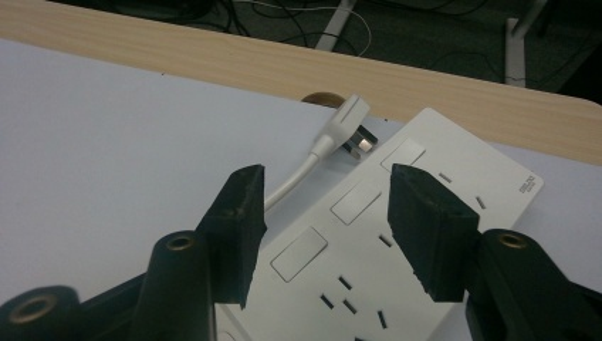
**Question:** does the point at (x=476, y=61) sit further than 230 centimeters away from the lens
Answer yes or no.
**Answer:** no

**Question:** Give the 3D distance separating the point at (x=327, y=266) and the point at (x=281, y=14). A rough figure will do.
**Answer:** 155 centimeters

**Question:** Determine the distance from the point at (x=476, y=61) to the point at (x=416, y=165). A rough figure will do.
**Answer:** 133 centimeters

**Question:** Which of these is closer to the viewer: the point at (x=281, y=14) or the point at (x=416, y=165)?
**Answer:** the point at (x=416, y=165)

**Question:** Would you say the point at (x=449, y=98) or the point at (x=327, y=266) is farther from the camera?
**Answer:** the point at (x=449, y=98)

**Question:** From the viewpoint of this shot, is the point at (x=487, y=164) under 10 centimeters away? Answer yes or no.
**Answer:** no

